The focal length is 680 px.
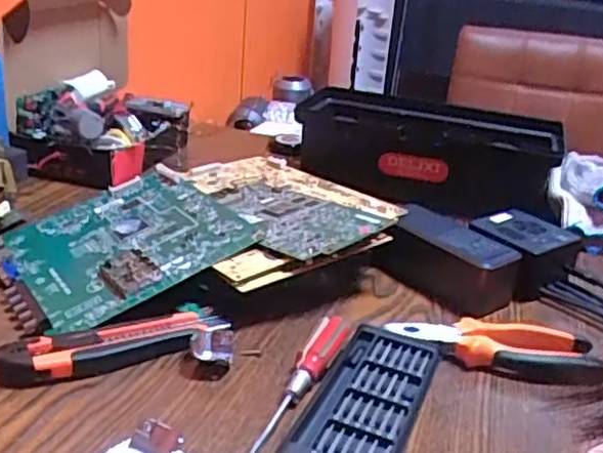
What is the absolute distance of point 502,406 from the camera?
0.465m

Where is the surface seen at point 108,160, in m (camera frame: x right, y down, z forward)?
(-0.215, -0.073, 0.749)

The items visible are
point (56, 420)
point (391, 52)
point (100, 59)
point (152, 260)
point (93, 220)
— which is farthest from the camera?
point (391, 52)

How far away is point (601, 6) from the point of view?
1.494 meters

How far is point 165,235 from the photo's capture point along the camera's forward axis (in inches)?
23.15

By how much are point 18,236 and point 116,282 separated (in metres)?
0.152

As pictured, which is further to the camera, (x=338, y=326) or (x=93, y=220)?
(x=93, y=220)

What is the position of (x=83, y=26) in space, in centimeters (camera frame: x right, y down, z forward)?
(-30.5, -28.0, 94.0)

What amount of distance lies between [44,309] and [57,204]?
0.222 meters

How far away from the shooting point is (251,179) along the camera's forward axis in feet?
2.418

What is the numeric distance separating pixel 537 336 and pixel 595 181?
11.06 inches

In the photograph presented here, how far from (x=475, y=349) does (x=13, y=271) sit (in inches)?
14.80

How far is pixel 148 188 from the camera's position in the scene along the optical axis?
26.28 inches

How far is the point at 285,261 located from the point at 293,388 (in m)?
0.116

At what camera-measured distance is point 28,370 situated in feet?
1.435

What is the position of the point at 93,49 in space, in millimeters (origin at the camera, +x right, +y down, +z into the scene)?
(-318, -270, 1028)

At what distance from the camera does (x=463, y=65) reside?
4.390ft

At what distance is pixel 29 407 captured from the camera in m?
0.424

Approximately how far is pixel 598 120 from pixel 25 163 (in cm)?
106.8

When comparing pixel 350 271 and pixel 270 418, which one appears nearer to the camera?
pixel 270 418

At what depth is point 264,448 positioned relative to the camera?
0.409 meters

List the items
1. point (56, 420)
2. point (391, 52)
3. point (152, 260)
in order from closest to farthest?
point (56, 420)
point (152, 260)
point (391, 52)
